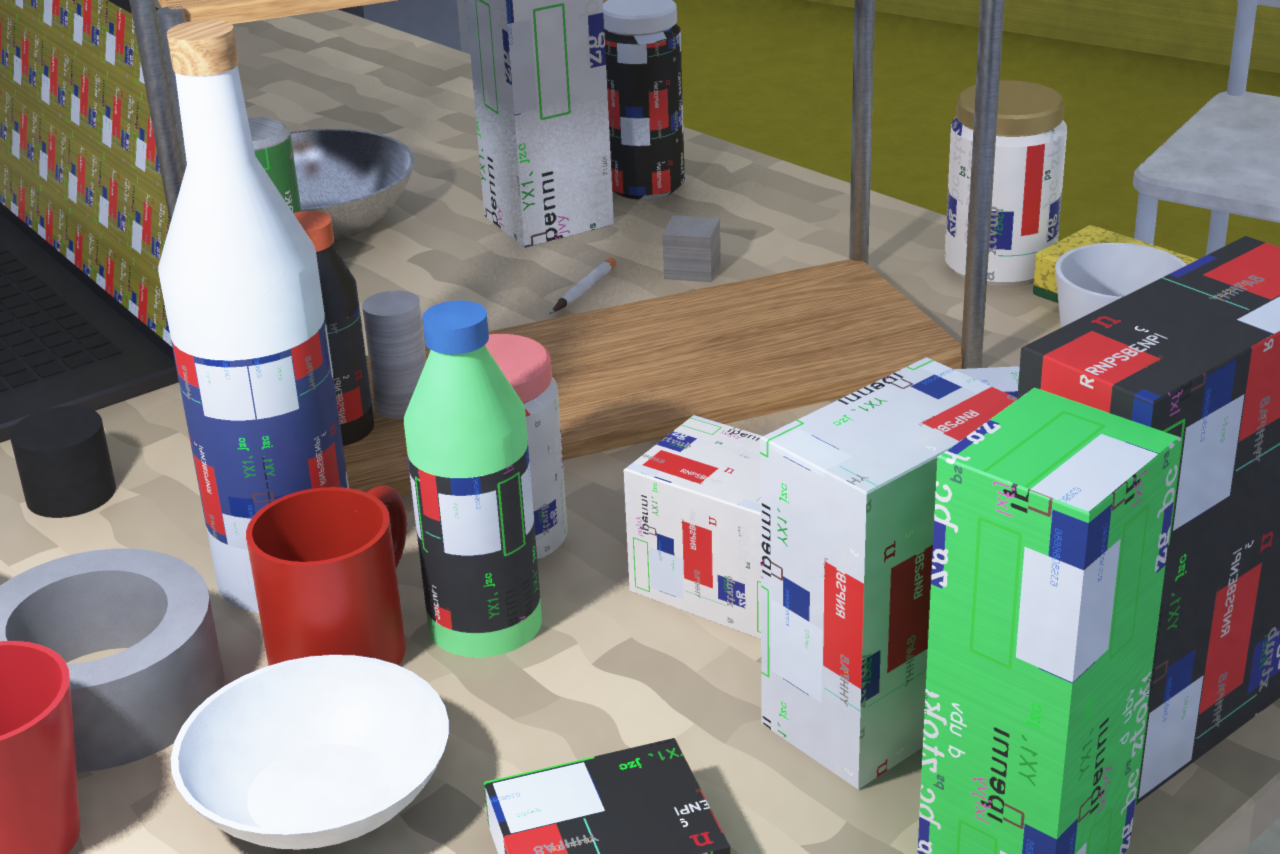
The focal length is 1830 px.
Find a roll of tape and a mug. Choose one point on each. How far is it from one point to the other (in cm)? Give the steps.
Roll of tape: pixel (117, 614), depth ≈ 92.5 cm
Mug: pixel (333, 589), depth ≈ 86.5 cm
Gap in the image plane ≈ 12.0 cm
Depth gap = 92.5 - 86.5 = 6.0 cm
Straight-line distance = √(gap in the image plane² + depth gap²) = √(12.0² + 6.0²) = 13.4 cm
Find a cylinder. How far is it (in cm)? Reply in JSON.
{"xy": [394, 349], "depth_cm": 108.5}
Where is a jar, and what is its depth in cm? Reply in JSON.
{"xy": [1014, 182], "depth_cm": 121.3}
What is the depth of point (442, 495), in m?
0.87
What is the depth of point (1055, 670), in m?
0.68
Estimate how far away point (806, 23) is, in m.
4.76
